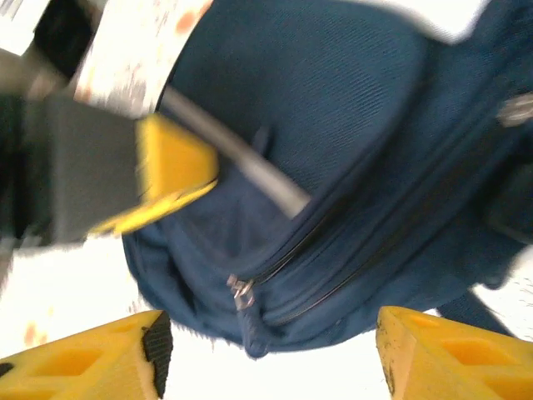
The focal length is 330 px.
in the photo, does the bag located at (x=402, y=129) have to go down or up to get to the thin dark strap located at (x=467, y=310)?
Down
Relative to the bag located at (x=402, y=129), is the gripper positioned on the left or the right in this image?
Left
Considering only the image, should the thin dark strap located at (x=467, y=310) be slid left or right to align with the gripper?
Left
